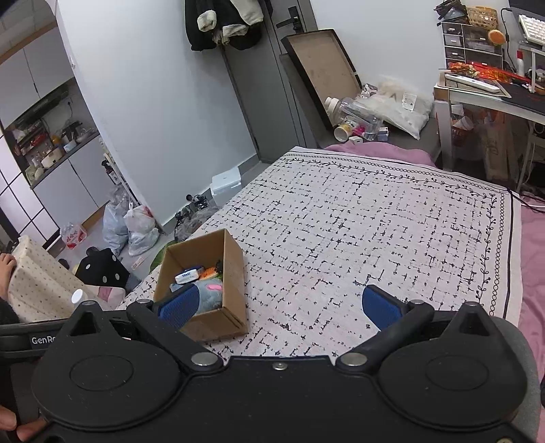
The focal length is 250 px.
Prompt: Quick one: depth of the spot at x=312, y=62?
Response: That's 0.846 m.

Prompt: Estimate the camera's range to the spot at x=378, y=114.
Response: 0.836 m from the camera.

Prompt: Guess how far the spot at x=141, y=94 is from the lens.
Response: It's about 1.183 m away.

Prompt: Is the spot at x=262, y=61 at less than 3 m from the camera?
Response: Yes.

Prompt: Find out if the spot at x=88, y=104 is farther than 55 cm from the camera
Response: Yes.

